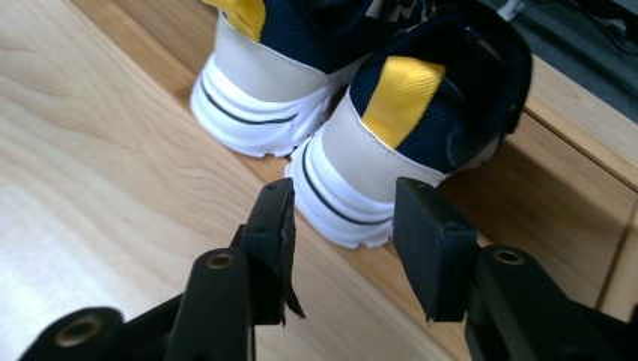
From the viewpoint of this photo, the surface at 36,313 is 163 mm away.
The surface at 367,113 has a depth from the camera of 149 mm.
In this image, the depth of the surface at 74,51 is roughly 233 mm.
The range from the camera to the surface at 301,238 is 203 mm.
The range from the camera to the surface at 134,268 is 179 mm.
The estimated depth of the surface at 178,253 from the camera is 187 mm.
The estimated depth of the surface at 503,262 from the camera is 66 mm.
